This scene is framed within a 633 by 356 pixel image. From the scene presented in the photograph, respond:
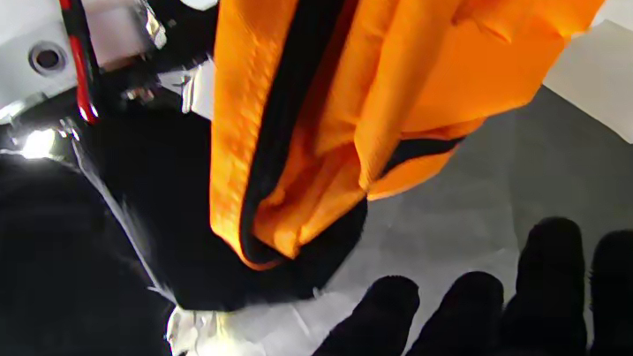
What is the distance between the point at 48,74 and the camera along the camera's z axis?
207 mm

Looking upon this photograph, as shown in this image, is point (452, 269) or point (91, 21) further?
point (452, 269)

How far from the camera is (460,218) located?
0.74 metres

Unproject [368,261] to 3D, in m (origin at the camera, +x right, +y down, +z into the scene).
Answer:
(0.095, 0.146, 0.850)

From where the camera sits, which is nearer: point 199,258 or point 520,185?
point 199,258

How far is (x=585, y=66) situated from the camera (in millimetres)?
693

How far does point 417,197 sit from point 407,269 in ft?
0.40

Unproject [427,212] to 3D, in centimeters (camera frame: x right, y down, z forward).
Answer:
(18.7, 5.8, 79.0)

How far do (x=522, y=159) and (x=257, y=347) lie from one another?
0.64m

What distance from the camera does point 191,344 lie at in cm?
120.6

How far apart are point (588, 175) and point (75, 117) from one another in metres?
0.63

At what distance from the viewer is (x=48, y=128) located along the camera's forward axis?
0.22m

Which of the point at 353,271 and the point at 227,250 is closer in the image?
the point at 227,250

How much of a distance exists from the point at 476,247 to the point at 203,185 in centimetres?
57.4

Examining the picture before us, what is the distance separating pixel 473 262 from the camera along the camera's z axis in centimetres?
69.7

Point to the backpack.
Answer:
(403,11)

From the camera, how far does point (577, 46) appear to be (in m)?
0.72

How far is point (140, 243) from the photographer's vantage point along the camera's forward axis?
0.726ft
